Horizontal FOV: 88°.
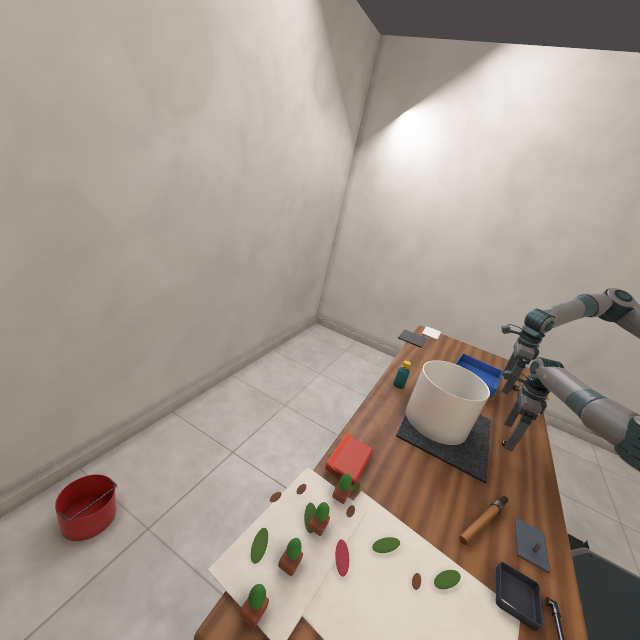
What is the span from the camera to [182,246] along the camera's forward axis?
1.582m

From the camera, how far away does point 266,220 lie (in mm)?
2079

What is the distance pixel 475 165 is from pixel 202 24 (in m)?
1.943

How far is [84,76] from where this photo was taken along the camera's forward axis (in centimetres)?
101.3

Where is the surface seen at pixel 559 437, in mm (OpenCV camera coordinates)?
(1823, 895, 2505)

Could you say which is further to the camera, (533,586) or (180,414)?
(180,414)

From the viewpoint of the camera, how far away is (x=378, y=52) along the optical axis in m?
2.477

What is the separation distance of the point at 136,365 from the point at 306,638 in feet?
4.610

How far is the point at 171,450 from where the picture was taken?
5.533ft

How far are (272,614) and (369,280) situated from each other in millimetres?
2663

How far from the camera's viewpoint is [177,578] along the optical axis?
1.210 metres

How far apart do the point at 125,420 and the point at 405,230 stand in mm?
2379

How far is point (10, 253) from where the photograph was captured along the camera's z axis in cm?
101.8

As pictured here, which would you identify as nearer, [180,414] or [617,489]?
[180,414]

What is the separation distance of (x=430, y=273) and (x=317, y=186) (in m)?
1.162

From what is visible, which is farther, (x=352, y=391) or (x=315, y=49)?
(x=352, y=391)

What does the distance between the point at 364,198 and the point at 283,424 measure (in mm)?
1972

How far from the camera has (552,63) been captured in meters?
2.053

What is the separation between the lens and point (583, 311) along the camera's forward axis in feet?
3.763

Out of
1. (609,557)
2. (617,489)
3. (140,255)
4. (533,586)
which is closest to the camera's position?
(533,586)

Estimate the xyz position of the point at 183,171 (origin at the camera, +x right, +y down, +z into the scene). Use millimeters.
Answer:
(-595, -647, 1435)

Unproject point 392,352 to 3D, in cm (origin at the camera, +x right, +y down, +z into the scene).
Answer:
(67.9, 30.4, 308.3)

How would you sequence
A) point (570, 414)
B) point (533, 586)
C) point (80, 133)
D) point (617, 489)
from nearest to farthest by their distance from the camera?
point (533, 586), point (80, 133), point (617, 489), point (570, 414)
